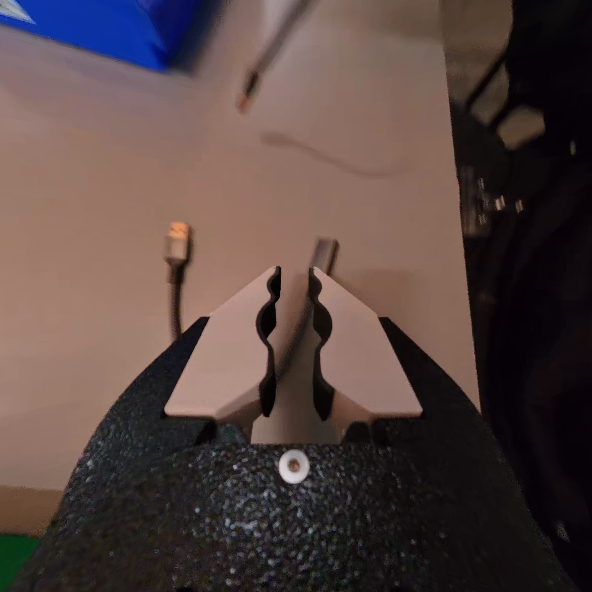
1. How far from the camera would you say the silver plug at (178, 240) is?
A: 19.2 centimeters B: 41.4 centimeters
A
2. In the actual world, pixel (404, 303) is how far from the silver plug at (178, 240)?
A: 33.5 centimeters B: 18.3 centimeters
B
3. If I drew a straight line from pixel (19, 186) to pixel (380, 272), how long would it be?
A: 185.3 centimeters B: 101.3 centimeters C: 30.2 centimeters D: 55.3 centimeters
C
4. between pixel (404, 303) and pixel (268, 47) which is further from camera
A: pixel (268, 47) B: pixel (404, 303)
A
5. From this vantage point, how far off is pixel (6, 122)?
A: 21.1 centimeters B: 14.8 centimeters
A
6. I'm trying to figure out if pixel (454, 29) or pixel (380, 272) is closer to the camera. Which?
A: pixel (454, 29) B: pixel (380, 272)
B
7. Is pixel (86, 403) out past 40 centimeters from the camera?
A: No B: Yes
A
